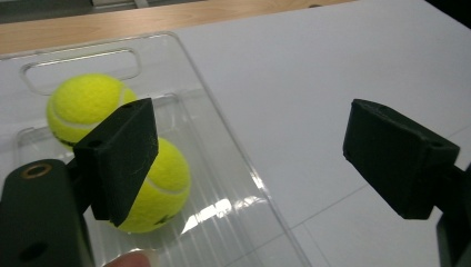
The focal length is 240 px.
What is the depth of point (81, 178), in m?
0.07
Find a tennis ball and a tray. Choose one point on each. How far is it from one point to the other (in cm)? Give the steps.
Tennis ball: at (92, 94), depth: about 16.9 cm
Tray: at (228, 230), depth: about 18.6 cm
Difference in the image plane: about 14.0 cm
Depth difference = 18.6 - 16.9 = 1.7 cm
Total distance = sqrt(difference in the image plane^2 + depth difference^2) = sqrt(14.0^2 + 1.7^2) = 14.1 cm
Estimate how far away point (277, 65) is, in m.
0.33
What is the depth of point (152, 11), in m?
0.40
